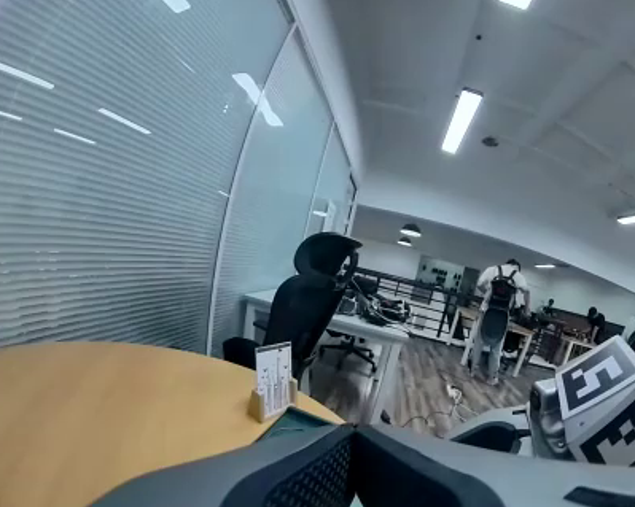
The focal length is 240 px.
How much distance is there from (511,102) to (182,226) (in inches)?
154.04

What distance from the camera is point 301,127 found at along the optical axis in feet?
5.952

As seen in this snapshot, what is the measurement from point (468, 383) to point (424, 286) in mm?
2066

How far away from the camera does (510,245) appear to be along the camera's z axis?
356.4cm

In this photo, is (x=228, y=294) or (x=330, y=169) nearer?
(x=228, y=294)

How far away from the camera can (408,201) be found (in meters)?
4.093

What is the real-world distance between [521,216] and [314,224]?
3685mm

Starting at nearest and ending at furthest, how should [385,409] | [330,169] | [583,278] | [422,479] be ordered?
[422,479] → [385,409] → [330,169] → [583,278]

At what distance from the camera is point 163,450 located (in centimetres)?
27.3

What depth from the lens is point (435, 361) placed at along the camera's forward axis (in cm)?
296.1

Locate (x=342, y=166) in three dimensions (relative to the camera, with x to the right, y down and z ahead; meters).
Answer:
(0.312, -1.165, 3.169)

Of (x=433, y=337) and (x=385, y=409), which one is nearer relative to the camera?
(x=385, y=409)

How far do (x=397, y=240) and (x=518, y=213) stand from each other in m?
2.309

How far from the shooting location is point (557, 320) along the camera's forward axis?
322.9 cm

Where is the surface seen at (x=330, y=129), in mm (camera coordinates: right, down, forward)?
(98, -1257, 2379)

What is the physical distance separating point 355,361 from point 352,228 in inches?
108.33

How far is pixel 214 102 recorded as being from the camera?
0.991 metres

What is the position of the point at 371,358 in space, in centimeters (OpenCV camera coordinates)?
(62.0, 123.8, 259.7)

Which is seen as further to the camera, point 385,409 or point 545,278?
point 545,278

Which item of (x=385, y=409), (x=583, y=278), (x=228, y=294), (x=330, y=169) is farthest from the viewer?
(x=583, y=278)

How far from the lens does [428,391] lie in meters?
2.057

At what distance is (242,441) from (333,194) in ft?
9.506

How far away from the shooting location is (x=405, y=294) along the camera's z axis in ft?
13.871
